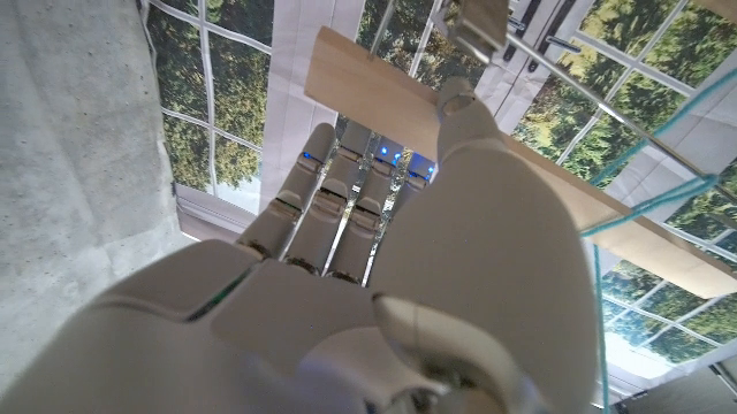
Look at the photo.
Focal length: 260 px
camera depth of the point at <261, 139> ... 59.6 centimetres.
less depth (the point at <99, 98> vs the point at <570, 56>) ... The point at <570, 56>.
sensor-to-point at <209, 209> distance ... 75.4 centimetres.
which farther the point at <207, 129> vs the point at <384, 47> ... The point at <207, 129>.
